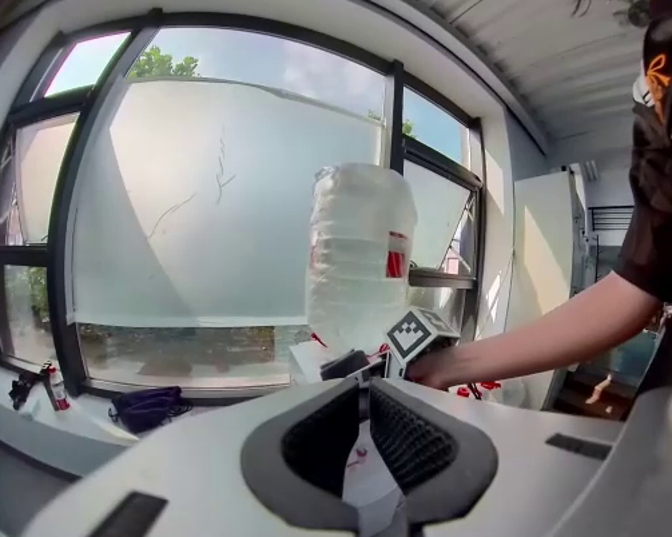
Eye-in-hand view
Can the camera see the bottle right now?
Yes.
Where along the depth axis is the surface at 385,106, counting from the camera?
Approx. 109.2cm.
